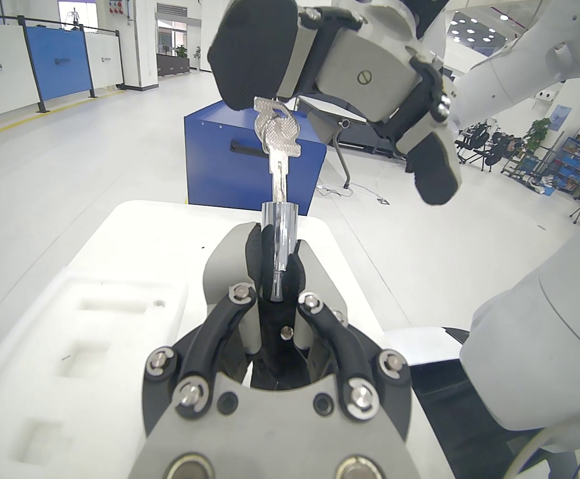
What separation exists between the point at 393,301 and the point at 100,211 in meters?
2.005

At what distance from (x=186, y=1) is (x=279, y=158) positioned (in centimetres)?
806.0

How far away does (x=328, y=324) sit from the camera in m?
0.080

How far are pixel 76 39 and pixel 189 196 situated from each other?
4.908 m

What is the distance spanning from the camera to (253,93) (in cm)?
13.4

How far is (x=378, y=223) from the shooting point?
2199 mm

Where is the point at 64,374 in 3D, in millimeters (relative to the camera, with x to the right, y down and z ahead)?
(-271, 162, 231)

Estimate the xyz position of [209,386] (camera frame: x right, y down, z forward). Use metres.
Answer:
(-0.022, 0.041, 0.060)

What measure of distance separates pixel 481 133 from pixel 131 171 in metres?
6.727

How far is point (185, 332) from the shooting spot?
34.3cm

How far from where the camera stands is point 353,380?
0.203 feet

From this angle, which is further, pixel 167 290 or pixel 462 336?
pixel 462 336

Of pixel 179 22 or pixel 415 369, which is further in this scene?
pixel 179 22

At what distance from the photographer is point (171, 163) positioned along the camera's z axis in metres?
2.219

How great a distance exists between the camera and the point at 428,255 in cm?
194.7

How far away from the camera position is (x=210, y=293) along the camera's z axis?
89mm

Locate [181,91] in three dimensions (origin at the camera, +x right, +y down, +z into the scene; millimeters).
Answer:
(-2749, -3774, 5493)

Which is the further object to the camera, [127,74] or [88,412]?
[127,74]

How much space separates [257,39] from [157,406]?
158mm

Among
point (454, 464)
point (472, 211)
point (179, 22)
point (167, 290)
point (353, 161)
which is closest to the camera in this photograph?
point (167, 290)

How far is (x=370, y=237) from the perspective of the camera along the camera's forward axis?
196.7cm

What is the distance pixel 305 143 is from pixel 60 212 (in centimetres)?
168.1

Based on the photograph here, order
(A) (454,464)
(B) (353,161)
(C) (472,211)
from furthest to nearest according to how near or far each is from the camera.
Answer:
(B) (353,161)
(C) (472,211)
(A) (454,464)
